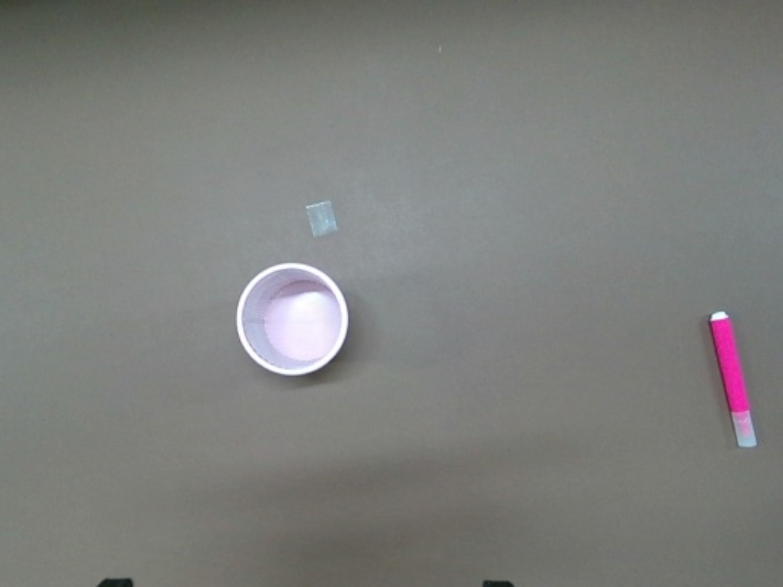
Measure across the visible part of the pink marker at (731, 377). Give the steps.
True size ≈ 13.4 cm
Opposite edges: (717, 312), (747, 447)
Apparent size = √((747 − 717)² + (447 − 312)²) = 138 px
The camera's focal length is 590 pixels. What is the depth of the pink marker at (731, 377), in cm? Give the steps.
Depth = focal length × true size / apparent size = 590 × 13.4 / 138 = 57.3 cm
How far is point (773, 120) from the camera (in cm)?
53.1
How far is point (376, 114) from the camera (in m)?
0.543
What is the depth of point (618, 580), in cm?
57.6
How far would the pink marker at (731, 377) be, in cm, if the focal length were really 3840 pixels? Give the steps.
Depth = focal length × true size / apparent size = 3840 × 13.4 / 138 = 372.9 cm
